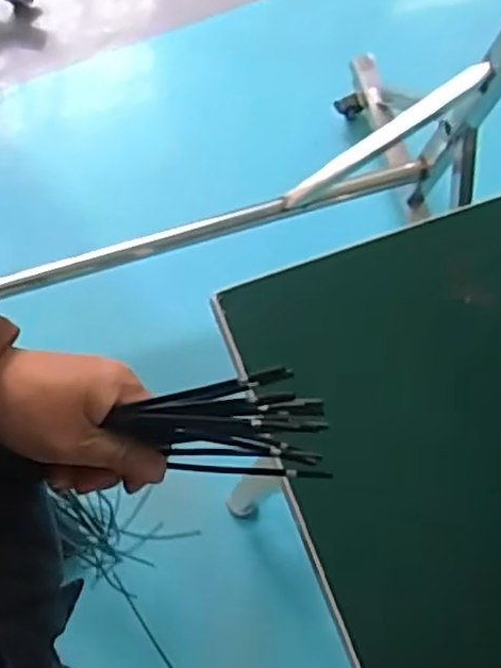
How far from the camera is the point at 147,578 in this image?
3.569 feet

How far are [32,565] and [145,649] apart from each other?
764mm

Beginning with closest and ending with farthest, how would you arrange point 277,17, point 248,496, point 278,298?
point 278,298
point 248,496
point 277,17

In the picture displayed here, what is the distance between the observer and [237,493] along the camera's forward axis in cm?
115.8

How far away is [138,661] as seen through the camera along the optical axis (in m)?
1.065

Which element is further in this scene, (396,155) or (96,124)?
(96,124)

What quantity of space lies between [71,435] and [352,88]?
125.8 cm

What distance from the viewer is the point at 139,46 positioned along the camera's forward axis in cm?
149.3

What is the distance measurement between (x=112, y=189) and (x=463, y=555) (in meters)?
1.094

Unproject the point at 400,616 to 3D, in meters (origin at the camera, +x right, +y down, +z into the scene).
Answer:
(0.105, 0.201, 0.519)

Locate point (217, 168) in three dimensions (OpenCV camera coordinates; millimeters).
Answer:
(-73, -313, 1479)

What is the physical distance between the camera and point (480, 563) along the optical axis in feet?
1.791

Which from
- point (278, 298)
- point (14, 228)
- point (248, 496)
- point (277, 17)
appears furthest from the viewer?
point (277, 17)

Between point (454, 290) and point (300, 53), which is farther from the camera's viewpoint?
point (300, 53)

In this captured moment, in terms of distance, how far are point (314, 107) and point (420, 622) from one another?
1.192 meters

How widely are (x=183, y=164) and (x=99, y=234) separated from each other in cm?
21.1

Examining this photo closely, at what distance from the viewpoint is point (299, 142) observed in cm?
151.1

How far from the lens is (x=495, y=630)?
523 millimetres

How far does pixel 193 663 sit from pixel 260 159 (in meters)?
0.937

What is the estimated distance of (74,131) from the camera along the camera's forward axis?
1459mm

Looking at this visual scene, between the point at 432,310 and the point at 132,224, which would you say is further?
the point at 132,224

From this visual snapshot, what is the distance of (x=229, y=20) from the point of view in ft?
5.044

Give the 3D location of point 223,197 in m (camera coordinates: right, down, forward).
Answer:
(-0.060, -0.258, 1.470)
